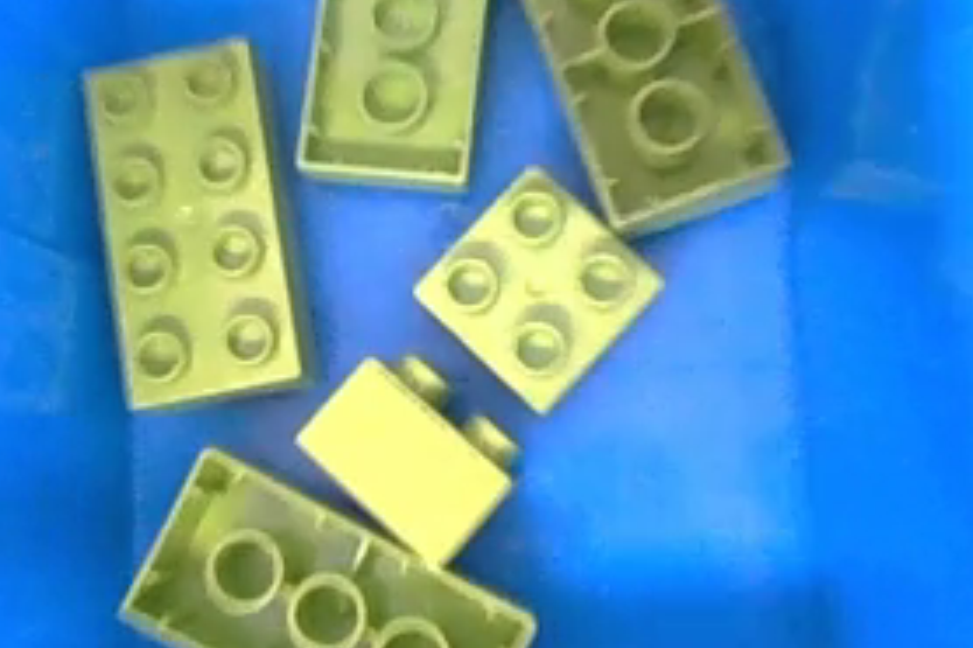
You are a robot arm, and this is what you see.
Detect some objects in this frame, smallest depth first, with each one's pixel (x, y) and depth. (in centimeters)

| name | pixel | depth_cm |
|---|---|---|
| yellow toy brick | [383, 436] | 22.5 |
| olive green toy brick | [537, 288] | 23.9 |
| olive green toy brick | [194, 222] | 24.6 |

